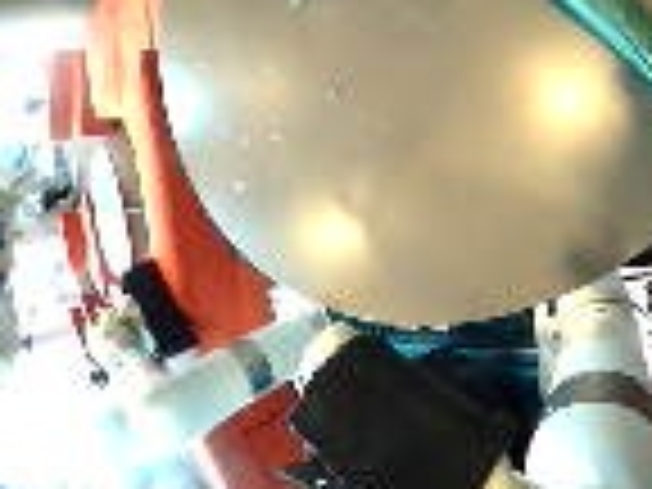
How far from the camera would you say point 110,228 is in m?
2.12

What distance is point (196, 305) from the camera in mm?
1143

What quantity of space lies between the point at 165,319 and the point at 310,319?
725 mm

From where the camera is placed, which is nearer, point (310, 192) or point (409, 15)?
point (409, 15)

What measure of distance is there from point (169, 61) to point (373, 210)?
1.734 ft

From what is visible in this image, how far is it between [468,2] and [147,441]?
61.0 cm

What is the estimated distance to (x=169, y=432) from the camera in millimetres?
386

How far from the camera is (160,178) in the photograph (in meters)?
0.98

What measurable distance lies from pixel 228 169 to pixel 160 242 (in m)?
0.70

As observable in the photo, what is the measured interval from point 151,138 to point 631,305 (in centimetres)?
116.3

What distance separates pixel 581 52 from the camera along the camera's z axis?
7.75 inches

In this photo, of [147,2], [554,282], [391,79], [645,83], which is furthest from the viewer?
[147,2]

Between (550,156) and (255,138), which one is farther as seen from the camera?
(255,138)

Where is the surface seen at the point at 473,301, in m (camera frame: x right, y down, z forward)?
(0.142, 0.056, 0.312)

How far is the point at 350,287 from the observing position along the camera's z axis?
0.41 meters

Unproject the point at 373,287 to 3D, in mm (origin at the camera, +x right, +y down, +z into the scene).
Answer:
(55, 50, 391)

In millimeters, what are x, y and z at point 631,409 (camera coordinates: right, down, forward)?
(198, 110, 157)

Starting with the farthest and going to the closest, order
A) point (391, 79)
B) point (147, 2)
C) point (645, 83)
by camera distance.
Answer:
point (147, 2) > point (391, 79) > point (645, 83)

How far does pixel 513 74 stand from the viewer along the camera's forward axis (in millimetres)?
238

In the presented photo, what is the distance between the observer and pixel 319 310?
55.0 cm

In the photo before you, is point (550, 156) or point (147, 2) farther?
point (147, 2)

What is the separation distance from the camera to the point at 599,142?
207mm

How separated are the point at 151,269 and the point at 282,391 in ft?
3.27
